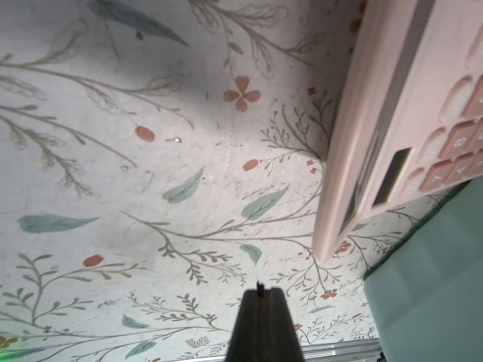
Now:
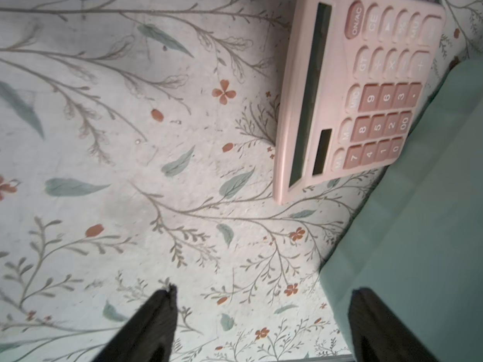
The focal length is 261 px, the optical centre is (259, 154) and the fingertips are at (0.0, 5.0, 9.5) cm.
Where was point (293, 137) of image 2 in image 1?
[357, 167]
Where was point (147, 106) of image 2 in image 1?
[128, 124]
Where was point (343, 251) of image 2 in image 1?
[398, 267]
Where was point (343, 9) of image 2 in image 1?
out of view
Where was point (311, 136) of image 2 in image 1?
[379, 161]
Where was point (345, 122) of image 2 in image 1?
[435, 135]
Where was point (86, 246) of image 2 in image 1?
[88, 274]
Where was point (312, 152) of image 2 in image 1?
[377, 180]
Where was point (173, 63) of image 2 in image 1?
[157, 58]
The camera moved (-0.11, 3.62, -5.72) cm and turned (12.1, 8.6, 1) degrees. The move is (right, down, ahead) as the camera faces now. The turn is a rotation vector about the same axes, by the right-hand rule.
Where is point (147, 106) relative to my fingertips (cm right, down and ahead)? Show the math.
Match in image 1: (128, 124)
Lens distortion: small
Corrected for the turn = (128, 124) rotated by (-12.1, -8.6, -1) degrees = (75, 182)
Disparity in y = 182 − 106 = 76 px
Pixels from centre = 182 − 154 = 28 px
Depth = (focal length × move down − pixels from centre × move ahead) ÷ disparity = (261 × 3.62 − 28 × (-5.72)) ÷ 76 = (944.82 − (-160.16)) ÷ 76 = 1104.98 ÷ 76 = 14.5 cm
Right of the camera ≈ -6.2 cm
Down from the camera ≈ -2.5 cm
Offset = (right, down, depth) − fingertips = (-6.2, -2.5, 14.5) − (0.0, 5.0, 9.5) = (-6.2, -7.5, 5.0) cm
Between the fingers? no
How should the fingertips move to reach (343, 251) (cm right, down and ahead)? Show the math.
Match in image 1: (398, 267)
Lens distortion: small
Corrected for the turn = (398, 267) rotated by (-12.1, -8.6, -1) degrees = (367, 327)
Disparity in y = 327 − 251 = 76 px
Pixels from centre = 327 − 154 = 173 px
Depth = (focal length × move down − pixels from centre × move ahead) ÷ disparity = (261 × 3.62 − 173 × (-5.72)) ÷ 76 = (944.82 − (-989.56)) ÷ 76 = 1934.38 ÷ 76 = 25.5 cm
Right of the camera ≈ 8.2 cm
Down from the camera ≈ 8.9 cm
Offset = (right, down, depth) − fingertips = (8.2, 8.9, 25.5) − (0.0, 5.0, 9.5) = (8.2, 3.9, 16.0) cm
Between the fingers? no
